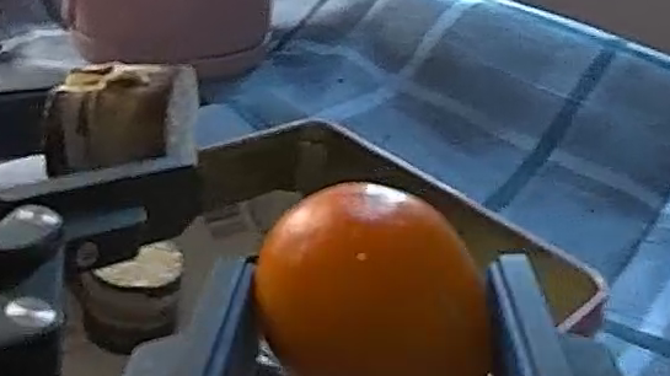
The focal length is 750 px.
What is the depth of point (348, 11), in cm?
52.7
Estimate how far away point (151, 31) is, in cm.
44.3
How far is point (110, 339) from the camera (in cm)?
22.7
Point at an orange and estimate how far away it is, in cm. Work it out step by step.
Location: (370, 318)
Endpoints: (256, 306), (488, 306)
Apparent size = 488 − 256 = 232 px
Real size ≈ 3.4 cm
Distance = focal length × real size / apparent size = 750 × 3.4 / 232 = 11.0 cm
